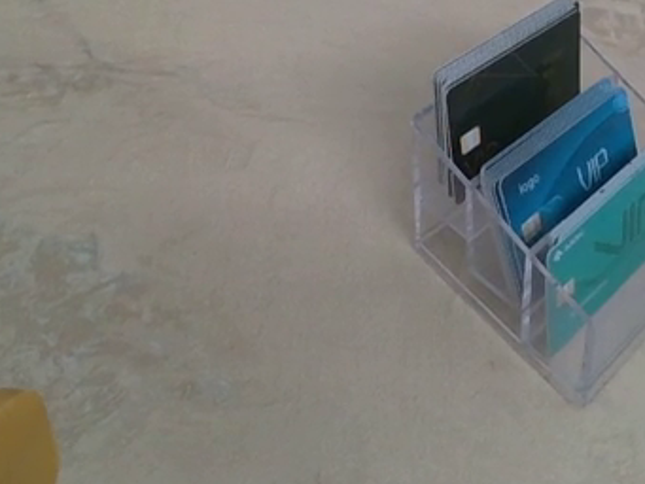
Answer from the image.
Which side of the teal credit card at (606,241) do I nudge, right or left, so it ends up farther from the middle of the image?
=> Left.
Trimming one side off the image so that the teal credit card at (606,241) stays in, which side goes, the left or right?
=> Left.
